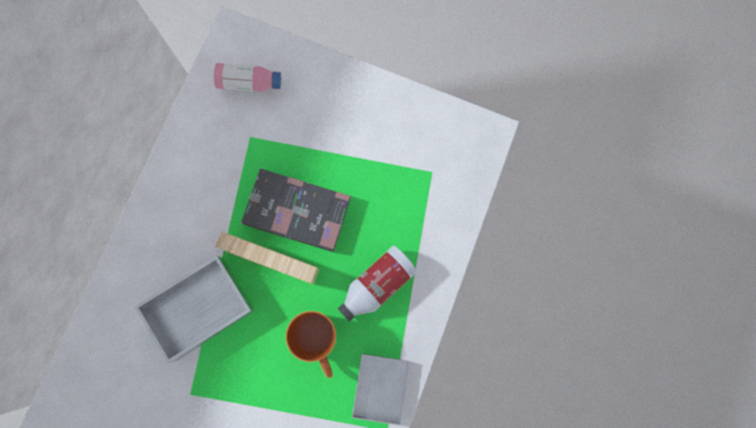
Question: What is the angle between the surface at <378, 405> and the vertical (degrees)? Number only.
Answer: 90

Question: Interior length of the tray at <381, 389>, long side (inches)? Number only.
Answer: 4

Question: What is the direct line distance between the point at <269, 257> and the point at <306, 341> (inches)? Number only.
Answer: 6

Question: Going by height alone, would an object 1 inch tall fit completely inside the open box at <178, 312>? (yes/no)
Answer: yes

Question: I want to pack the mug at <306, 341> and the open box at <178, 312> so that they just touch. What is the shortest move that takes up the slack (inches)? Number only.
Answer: 3

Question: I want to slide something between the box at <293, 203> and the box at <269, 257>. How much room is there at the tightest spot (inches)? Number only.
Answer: 1

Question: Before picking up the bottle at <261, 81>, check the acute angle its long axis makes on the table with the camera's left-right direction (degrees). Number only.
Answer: 4

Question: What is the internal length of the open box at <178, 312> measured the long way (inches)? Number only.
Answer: 5

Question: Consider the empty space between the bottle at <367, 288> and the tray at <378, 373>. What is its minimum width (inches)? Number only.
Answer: 2

